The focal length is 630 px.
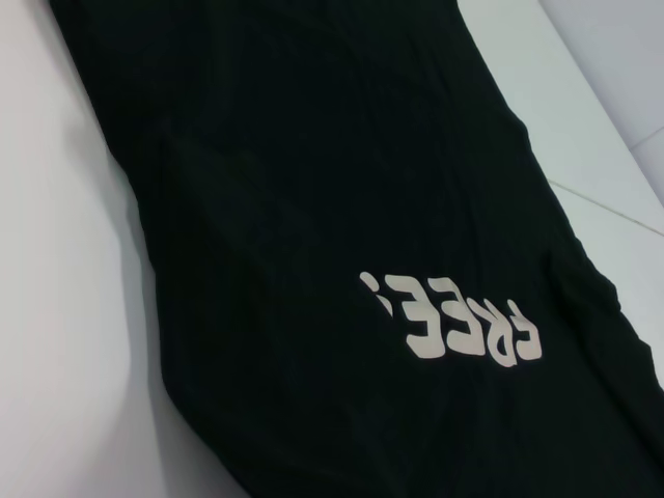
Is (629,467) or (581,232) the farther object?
(581,232)

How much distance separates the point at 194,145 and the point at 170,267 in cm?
6.7

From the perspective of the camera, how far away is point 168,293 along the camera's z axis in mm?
247

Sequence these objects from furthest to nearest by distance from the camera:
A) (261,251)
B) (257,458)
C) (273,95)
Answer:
1. (273,95)
2. (261,251)
3. (257,458)

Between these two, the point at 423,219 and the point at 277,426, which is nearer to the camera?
the point at 277,426

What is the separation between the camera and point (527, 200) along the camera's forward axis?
0.567 meters

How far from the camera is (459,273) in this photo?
16.58 inches

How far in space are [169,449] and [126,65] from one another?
0.181m

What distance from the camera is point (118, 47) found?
306 millimetres

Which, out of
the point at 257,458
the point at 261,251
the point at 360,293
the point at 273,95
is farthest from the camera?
the point at 273,95

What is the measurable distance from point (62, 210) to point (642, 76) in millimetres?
985

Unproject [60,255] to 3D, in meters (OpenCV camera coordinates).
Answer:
(-0.097, 0.001, 0.233)

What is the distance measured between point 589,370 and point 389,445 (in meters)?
0.253

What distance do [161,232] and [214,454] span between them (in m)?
0.090

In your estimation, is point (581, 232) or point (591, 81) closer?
point (581, 232)

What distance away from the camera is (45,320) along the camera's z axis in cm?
21.6

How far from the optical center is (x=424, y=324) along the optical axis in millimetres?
361

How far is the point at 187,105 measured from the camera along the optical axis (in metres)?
0.313

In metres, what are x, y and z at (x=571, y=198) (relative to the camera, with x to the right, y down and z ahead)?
(0.262, -0.058, 0.678)

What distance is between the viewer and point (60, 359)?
0.697 ft

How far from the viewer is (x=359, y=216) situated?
1.239 feet

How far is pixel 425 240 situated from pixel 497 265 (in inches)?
3.13

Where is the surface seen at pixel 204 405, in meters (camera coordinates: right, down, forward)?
(-0.043, 0.055, 0.229)
